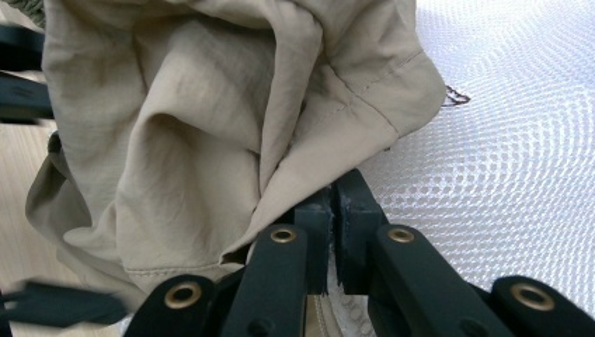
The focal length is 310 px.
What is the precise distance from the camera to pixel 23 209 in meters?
0.239

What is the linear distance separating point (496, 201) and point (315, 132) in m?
0.119

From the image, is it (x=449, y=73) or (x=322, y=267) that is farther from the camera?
(x=449, y=73)

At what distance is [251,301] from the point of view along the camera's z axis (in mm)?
55

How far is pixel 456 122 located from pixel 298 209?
0.442ft

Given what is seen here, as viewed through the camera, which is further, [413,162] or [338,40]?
[413,162]

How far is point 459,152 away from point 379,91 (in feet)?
0.319

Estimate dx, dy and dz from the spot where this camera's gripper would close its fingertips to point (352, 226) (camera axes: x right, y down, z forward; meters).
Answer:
(0.005, 0.008, -0.035)

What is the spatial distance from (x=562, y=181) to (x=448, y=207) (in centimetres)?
6.8

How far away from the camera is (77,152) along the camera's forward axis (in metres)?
0.099

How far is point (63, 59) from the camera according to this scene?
0.086 meters

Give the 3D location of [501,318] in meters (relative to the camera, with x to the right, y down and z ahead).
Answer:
(0.038, 0.028, 0.056)

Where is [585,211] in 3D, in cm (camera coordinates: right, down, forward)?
(15.3, 2.3, 16.0)

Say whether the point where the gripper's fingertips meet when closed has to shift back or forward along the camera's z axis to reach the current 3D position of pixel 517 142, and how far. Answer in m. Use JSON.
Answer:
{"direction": "forward", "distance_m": 0.054}

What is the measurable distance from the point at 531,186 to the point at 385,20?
0.136 m

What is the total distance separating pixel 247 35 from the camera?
89 millimetres

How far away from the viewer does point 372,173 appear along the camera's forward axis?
0.499 ft

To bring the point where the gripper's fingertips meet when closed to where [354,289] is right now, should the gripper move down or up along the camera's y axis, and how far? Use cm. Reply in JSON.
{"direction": "down", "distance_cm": 2.6}

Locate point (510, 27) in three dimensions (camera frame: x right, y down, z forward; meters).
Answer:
(0.144, -0.095, 0.205)

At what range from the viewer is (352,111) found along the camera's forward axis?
0.300 ft

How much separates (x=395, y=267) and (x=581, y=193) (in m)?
0.163

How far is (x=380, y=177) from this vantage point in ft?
0.501

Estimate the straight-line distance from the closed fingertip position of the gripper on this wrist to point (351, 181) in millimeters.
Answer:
22

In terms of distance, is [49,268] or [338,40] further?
[49,268]

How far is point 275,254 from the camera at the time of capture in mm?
67
